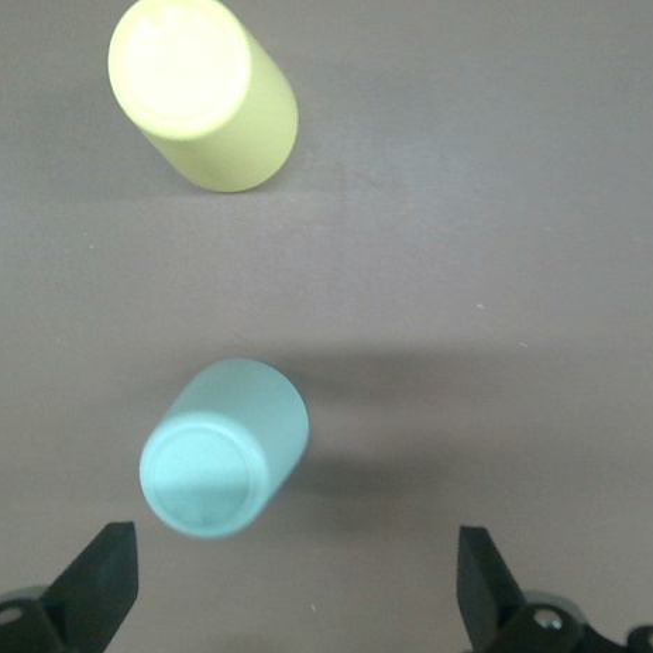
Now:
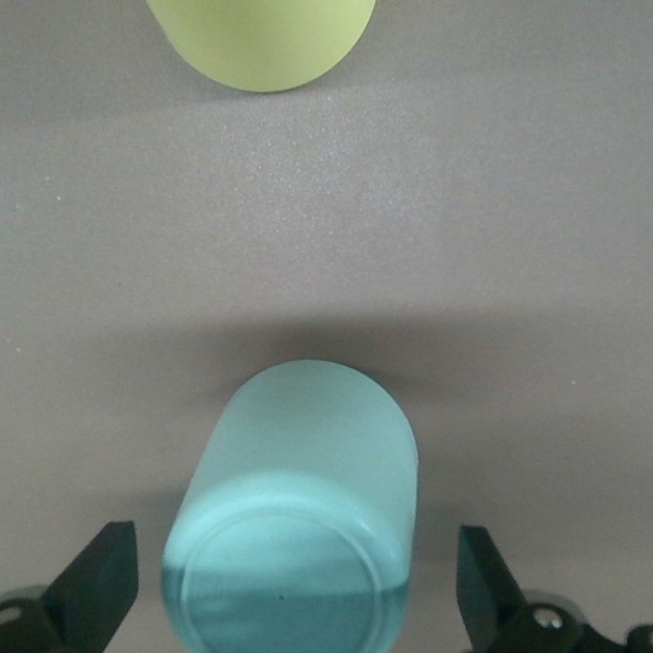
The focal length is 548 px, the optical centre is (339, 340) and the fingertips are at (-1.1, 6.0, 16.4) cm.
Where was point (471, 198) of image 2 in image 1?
[347, 264]
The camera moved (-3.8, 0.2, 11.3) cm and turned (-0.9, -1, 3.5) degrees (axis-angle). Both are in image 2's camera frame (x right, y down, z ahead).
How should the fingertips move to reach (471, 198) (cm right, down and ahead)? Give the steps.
Match in image 1: (347, 264)
Lens distortion: small
With the camera's turn undone = (347, 264) rotated by (0.9, 1, -3.5) degrees = (352, 255)
Shift in x = 352 - 471 = -119 px
Pixels from centre = 352 - 339 = 13 px
Depth = (focal length × move right - pixels from centre × move ahead) / shift = (548 × (-3.8) - 13 × 11.3) / (-119) = (-2082.4 - 146.9) / (-119) = -2229.3 / (-119) = 18.7 cm
Right of the camera = (x - centre x) × depth / focal length = (471 - 339) × 18.7 / 548 = 4.5 cm
Down from the camera = (y - centre y) × depth / focal length = (198 - 340) × 18.7 / 548 = -4.8 cm
From the fingertips = (right, down, depth) - fingertips = (4.5, -4.8, 18.7) - (-1.1, 6.0, 16.4) = (5.6, -10.8, 2.3) cm
Would closing now pinch that exact spot? no
